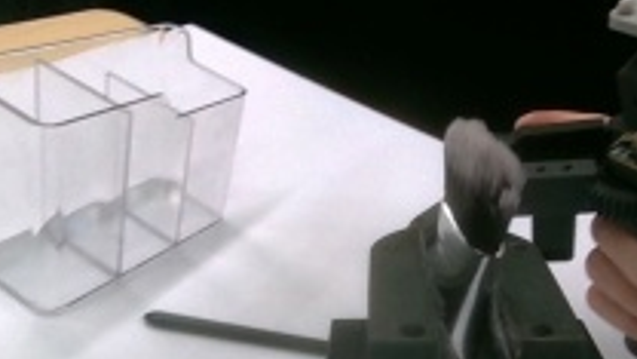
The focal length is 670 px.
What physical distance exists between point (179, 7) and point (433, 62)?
1.542ft

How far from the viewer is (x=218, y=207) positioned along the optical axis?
398mm

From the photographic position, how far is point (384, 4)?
1045mm

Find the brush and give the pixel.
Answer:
(485, 185)

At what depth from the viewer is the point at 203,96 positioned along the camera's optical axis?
38.2 cm

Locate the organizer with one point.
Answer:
[96, 158]

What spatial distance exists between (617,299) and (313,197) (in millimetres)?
233

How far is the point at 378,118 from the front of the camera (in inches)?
23.13

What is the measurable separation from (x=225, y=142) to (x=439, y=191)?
7.82 inches

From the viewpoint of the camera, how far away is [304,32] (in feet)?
3.69

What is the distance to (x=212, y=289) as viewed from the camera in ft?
1.17

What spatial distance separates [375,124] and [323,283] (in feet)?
0.75

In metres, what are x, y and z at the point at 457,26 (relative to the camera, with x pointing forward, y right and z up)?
(1.001, 0.210, 0.227)

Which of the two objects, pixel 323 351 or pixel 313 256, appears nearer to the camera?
pixel 323 351

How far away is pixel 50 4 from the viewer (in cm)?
129.2

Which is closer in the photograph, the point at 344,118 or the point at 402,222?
the point at 402,222

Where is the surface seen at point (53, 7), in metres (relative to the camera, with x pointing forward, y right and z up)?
(1.299, -0.477, 0.308)

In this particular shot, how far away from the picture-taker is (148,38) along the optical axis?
0.37m

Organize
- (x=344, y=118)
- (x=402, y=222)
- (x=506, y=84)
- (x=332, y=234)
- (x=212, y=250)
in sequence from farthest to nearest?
1. (x=506, y=84)
2. (x=344, y=118)
3. (x=402, y=222)
4. (x=332, y=234)
5. (x=212, y=250)
